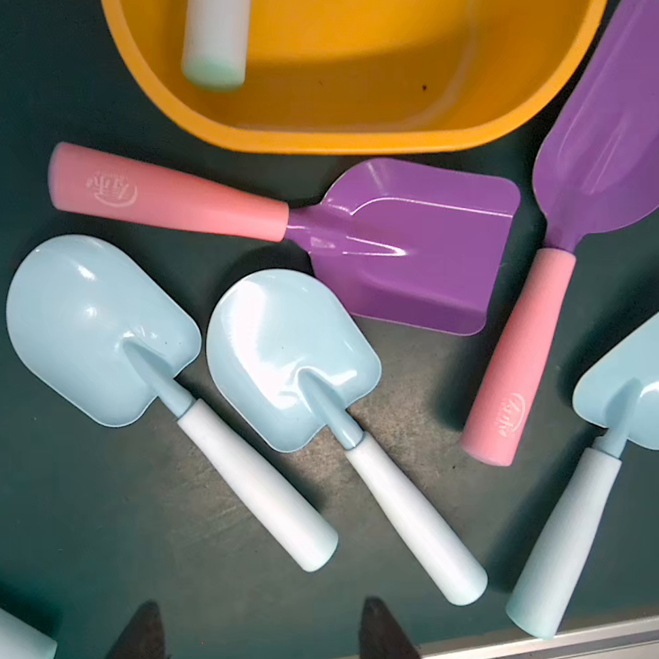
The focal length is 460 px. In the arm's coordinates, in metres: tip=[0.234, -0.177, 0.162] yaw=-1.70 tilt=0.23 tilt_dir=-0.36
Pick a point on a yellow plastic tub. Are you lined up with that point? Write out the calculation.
Yellow plastic tub: pixel (426, 15)
Going straight down, the gripper lands at: (248, 371)
Gap right in the picture ≈ 0.081 m
Gap up in the picture ≈ 0.153 m
Picture right, in the arm's axes = (cos(yaw), sin(yaw)) = (cos(-1.70), sin(-1.70)) = (-0.129, -0.992)
Picture up, in the arm's axes = (-sin(yaw), cos(yaw)) = (0.992, -0.129)
Move = gap right × picture right + gap up × picture up = 0.081 × (-0.129, -0.992) + 0.153 × (0.992, -0.129) = (0.141, -0.100) m
Target = tip + move = (0.234, -0.177) + (0.141, -0.100) = (0.375, -0.277) m
Distance to move = √(0.141² + (-0.100)²) = 0.173 m
Lined up (within 0.02 m)? 0.173 ≥ 0.02, so no
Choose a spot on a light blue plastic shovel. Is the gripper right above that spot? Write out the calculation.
Light blue plastic shovel: pixel (647, 388)
Going straight down, the gripper lands at: (248, 371)
Gap right in the picture ≈ 0.217 m
Gap up in the picture ≈ -0.015 m
Picture right, in the arm's axes = (cos(yaw), sin(yaw)) = (cos(-1.70), sin(-1.70)) = (-0.129, -0.992)
Picture up, in the arm's axes = (-sin(yaw), cos(yaw)) = (0.992, -0.129)
Move = gap right × picture right + gap up × picture up = 0.217 × (-0.129, -0.992) + (-0.015) × (0.992, -0.129) = (-0.043, -0.213) m
Target = tip + move = (0.234, -0.177) + (-0.043, -0.213) = (0.191, -0.390) m
Distance to move = √((-0.043)² + (-0.213)²) = 0.217 m
Lined up (within 0.02 m)? 0.217 ≥ 0.02, so no
